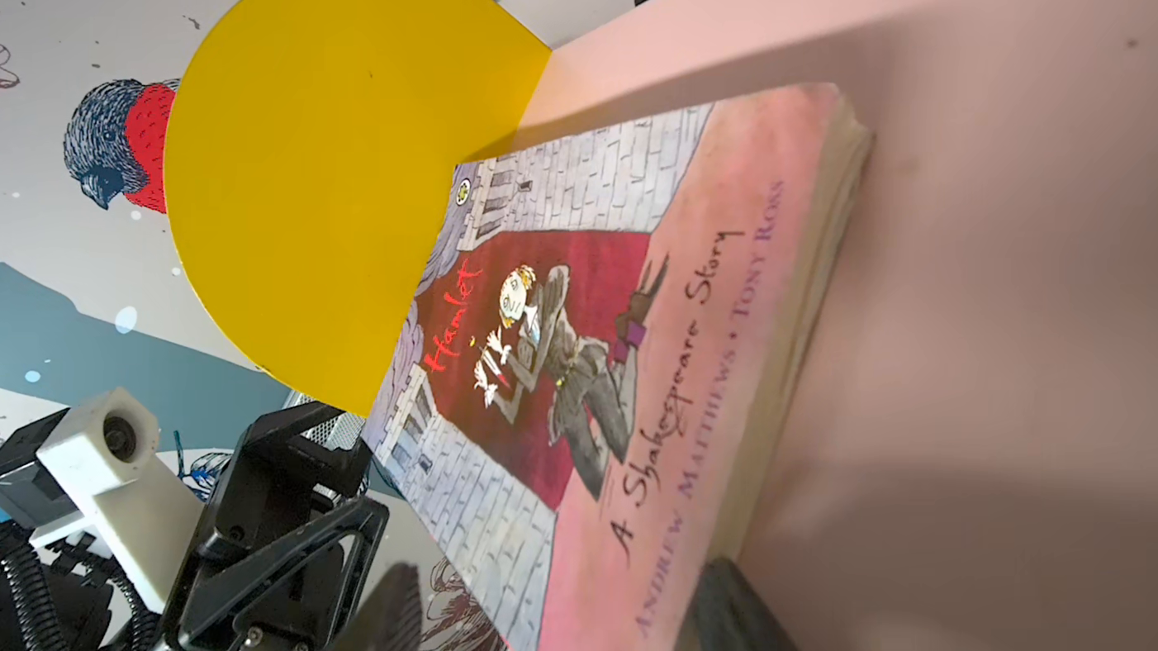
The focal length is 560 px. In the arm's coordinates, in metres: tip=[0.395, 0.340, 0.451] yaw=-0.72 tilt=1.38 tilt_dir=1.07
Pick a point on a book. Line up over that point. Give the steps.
Book: pixel (573, 427)
Where the gripper would land: (651, 619)
Gap right in the picture: about -0.014 m
Gap up in the picture: about 0.043 m
Picture right, in the arm's axes = (cos(yaw), sin(yaw)) = (cos(-0.72), sin(-0.72)) = (0.752, -0.659)
Picture up, in the arm's axes = (-sin(yaw), cos(yaw)) = (0.659, 0.752)
Move = gap right * picture right + gap up * picture up = -0.014 * (0.752, -0.659) + 0.043 * (0.659, 0.752) = (0.018, 0.042) m
New position = tip + move = (0.395, 0.340) + (0.018, 0.042) = (0.413, 0.382) m
Length of the move = sqrt(0.018^2 + 0.042^2) = 0.046 m
Lined up already (within 0.02 m)? 0.046 >= 0.02, so no
